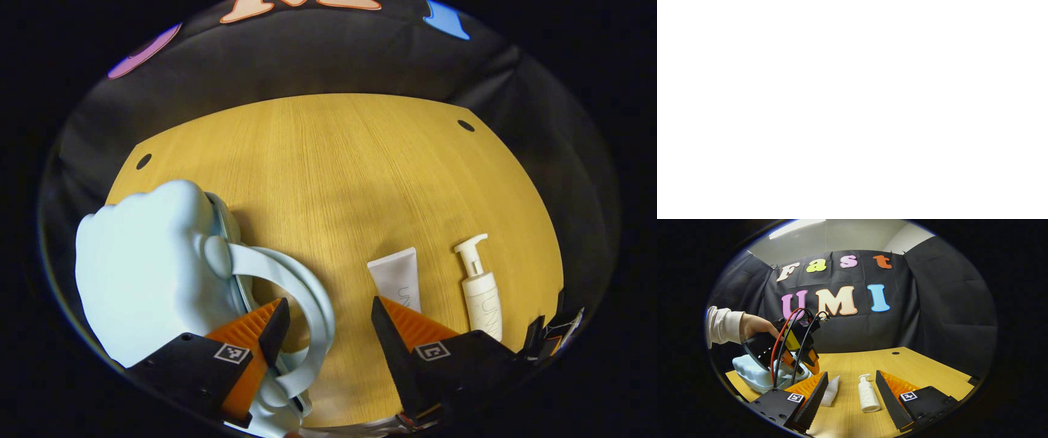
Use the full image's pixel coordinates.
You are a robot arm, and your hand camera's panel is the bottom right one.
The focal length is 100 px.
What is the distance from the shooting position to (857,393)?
0.26 metres

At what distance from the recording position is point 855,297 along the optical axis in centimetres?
85.2

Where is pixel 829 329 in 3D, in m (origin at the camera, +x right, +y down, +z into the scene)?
(-0.205, -0.013, 0.842)

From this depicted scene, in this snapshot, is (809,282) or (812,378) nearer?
(812,378)

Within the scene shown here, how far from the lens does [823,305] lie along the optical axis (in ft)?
2.77

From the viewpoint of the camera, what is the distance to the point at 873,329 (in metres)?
0.84

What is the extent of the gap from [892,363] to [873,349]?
0.37 m

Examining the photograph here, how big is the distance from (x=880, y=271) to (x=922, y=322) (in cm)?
76.1

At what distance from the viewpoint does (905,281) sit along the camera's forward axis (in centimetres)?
81.5

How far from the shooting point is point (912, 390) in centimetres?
7.3

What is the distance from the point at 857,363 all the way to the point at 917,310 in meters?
0.85

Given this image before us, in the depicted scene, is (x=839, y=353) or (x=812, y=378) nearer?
(x=812, y=378)

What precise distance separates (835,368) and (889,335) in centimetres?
58.6

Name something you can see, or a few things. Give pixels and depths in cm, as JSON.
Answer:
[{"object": "white tube", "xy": [830, 392], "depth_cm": 22.6}, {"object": "pump bottle", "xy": [868, 396], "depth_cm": 19.0}]

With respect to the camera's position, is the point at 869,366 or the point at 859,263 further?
the point at 859,263

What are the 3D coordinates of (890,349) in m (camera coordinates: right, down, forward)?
(0.319, 0.178, 0.753)

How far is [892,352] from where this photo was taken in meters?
0.67

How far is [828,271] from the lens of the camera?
2.850 ft
